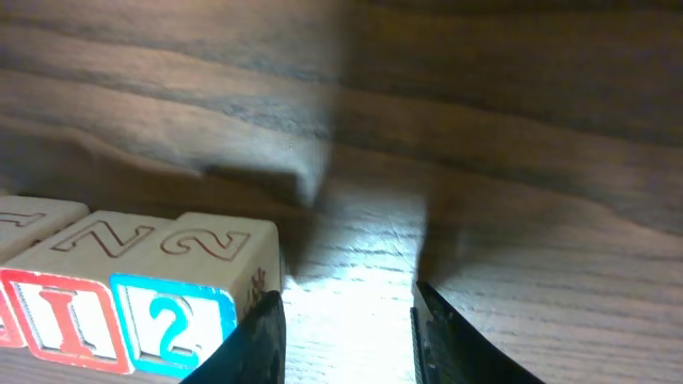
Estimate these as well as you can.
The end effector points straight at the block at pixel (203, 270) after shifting 3.0 centimeters to the left and 2.3 centimeters up.
